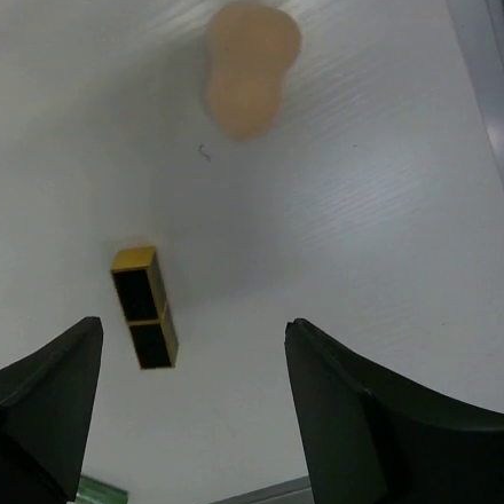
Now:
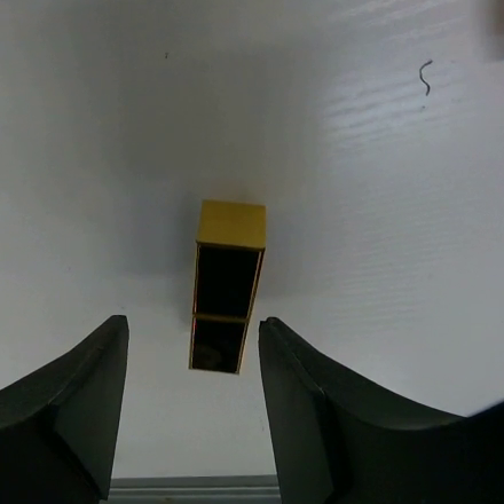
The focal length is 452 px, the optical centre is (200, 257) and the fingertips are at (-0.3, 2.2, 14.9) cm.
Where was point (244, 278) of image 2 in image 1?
[146, 289]
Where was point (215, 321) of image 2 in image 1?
[141, 325]
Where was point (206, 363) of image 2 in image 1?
[151, 362]
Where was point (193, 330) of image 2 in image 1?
[131, 336]
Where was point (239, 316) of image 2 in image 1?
[154, 318]
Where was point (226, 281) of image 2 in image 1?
[136, 294]
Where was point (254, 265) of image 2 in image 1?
[147, 278]
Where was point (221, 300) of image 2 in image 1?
[139, 308]
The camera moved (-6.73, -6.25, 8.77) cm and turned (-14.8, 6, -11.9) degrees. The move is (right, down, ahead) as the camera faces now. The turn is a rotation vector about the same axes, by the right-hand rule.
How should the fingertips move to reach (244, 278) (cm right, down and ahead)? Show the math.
Match in image 1: (146, 289)
Lens distortion: small
With the camera's turn undone = (146, 289) rotated by (14.8, -6, 11.9) degrees = (103, 154)
Shift in x = 103 - 244 = -141 px
Pixels from centre = 103 - 200 = -97 px
Depth = (focal length * move right - pixels from centre * move ahead) / shift = (452 * (-6.73) - (-97) * 8.77) / (-141) = (-3041.96 - (-850.69)) / (-141) = -2191.27 / (-141) = 15.5 cm
Right of the camera = (x - centre x) * depth / focal length = (244 - 200) * 15.5 / 452 = 1.5 cm
Down from the camera = (y - centre y) * depth / focal length = (278 - 257) * 15.5 / 452 = 0.7 cm
From the fingertips = (right, down, depth) - fingertips = (1.5, 0.7, 15.5) - (-0.3, 2.2, 14.9) = (1.8, -1.5, 0.6) cm
Between the fingers? maybe
